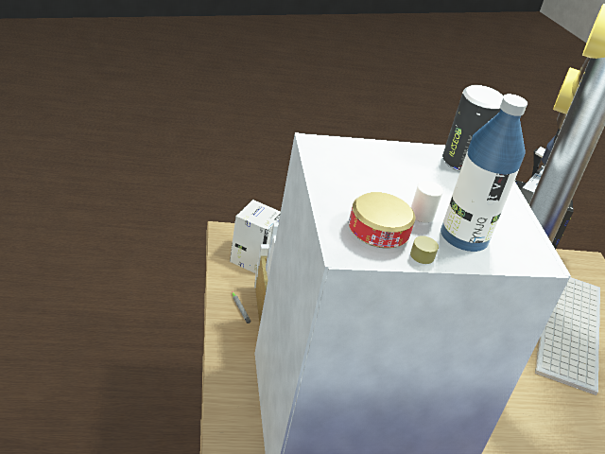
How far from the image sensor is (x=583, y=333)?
1653 millimetres

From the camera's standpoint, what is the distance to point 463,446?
3.974 feet

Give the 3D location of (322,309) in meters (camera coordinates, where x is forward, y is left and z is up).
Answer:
(0.974, -0.026, -0.106)

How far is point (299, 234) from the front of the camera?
1103 millimetres

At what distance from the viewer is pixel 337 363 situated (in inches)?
41.07

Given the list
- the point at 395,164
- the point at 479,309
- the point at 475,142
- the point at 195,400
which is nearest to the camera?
the point at 475,142

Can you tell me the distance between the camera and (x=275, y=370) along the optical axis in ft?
4.067

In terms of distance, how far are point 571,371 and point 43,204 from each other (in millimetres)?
1903

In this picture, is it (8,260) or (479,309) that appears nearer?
(479,309)

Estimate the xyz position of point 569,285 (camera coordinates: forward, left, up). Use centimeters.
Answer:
(178.2, -63.8, -13.9)

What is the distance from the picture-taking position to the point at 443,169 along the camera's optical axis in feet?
3.816

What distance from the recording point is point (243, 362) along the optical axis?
145.2cm

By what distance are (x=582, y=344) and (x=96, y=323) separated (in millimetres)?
1402

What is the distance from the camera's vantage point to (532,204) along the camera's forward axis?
4.066ft

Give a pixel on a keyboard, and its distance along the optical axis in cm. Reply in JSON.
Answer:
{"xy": [572, 339], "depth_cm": 163.1}

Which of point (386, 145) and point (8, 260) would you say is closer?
point (386, 145)

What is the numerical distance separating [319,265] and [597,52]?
1.724ft

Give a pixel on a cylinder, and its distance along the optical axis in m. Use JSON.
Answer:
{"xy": [426, 200], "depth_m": 1.019}

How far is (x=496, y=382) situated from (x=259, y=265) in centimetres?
60.8

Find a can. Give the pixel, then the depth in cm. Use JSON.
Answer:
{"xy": [469, 121], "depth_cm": 111.3}
